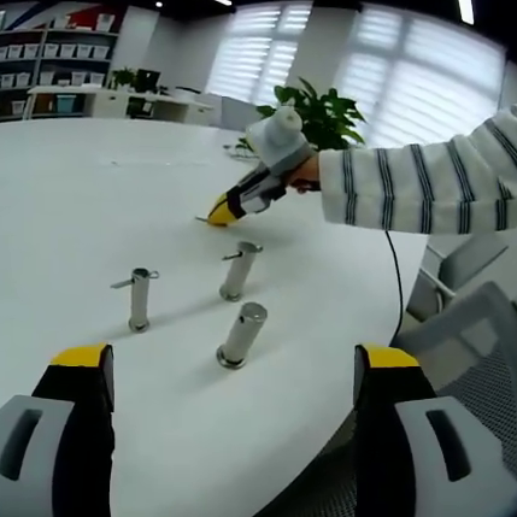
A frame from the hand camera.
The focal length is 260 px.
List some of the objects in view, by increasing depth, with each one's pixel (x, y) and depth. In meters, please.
- green potted plant: [330, 119], 0.755 m
- white desk: [100, 103], 2.228 m
- white window blind: [257, 53], 2.985 m
- white storage box: [99, 52], 3.354 m

